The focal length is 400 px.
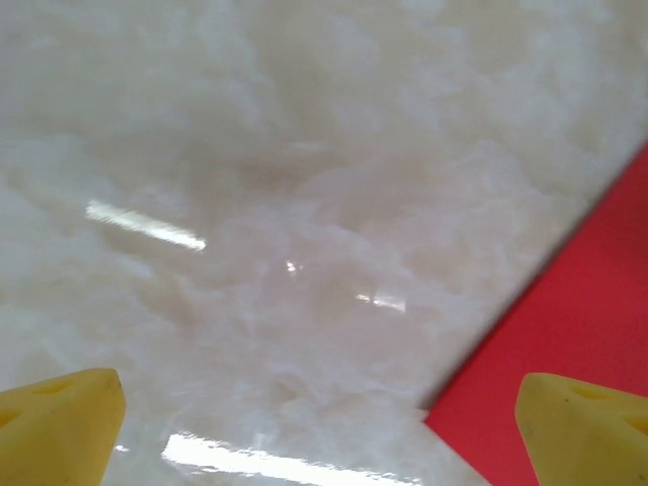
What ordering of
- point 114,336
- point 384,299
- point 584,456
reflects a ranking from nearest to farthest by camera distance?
1. point 584,456
2. point 114,336
3. point 384,299

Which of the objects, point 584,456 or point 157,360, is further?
point 157,360

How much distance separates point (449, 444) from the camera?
0.640 feet

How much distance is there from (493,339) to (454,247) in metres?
0.05

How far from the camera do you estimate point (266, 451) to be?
177mm

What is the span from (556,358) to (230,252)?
174 millimetres

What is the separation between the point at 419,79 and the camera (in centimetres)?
18.0

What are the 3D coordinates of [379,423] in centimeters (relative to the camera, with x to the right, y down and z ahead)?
(2.9, 8.4, 18.7)

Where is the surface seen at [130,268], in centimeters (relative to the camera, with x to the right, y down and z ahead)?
(-7.6, 0.9, 16.1)

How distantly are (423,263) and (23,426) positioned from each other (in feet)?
0.52

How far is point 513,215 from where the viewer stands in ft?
0.64

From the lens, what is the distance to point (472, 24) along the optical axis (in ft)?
0.60

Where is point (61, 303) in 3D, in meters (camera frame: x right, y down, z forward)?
(-0.102, 0.023, 0.157)

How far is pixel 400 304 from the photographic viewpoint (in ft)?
0.61

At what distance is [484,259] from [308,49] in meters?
0.13

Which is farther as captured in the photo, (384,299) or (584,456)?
(384,299)

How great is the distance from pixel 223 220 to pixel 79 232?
0.06 meters

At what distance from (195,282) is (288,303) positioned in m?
0.04

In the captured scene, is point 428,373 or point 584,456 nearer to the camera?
point 584,456

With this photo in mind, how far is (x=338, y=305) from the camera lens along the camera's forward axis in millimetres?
179

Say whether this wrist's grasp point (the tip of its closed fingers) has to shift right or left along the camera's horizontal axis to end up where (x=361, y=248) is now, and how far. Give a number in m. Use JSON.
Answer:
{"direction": "right", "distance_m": 0.019}

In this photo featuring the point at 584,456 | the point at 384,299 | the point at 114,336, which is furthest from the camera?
the point at 384,299

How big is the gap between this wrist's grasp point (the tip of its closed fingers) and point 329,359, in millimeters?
88

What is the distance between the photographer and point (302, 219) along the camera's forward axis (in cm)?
17.4

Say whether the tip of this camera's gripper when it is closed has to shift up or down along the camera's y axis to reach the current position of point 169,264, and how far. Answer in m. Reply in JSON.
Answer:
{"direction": "up", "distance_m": 0.027}

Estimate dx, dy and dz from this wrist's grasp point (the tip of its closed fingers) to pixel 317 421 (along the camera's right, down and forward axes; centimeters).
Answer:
(-0.1, 4.6, 8.7)

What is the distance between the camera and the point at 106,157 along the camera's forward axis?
0.16 meters
